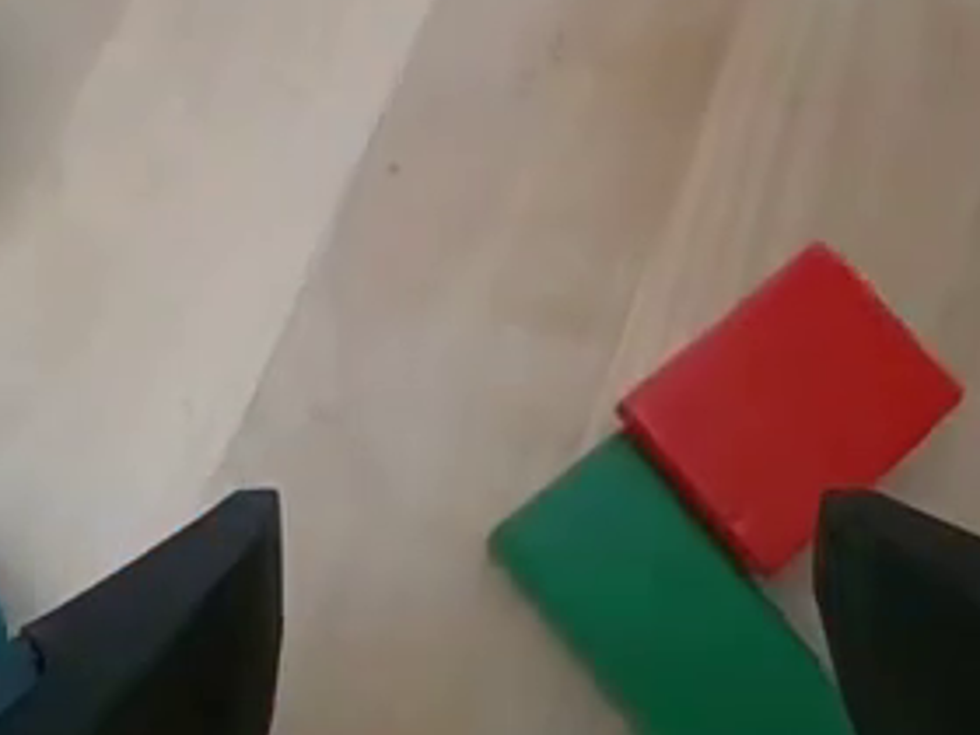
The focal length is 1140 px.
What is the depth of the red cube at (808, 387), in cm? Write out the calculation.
Physical span ≈ 3.9 cm
Edges: (687, 500), (890, 312)
Apparent span = √((890 − 687)² + (500 − 312)²) = 277 px
Depth = focal length × physical span / apparent span = 1140 × 3.9 / 277 = 16.1 cm
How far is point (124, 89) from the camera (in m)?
0.182
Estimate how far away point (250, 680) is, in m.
0.096
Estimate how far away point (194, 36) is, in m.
0.185
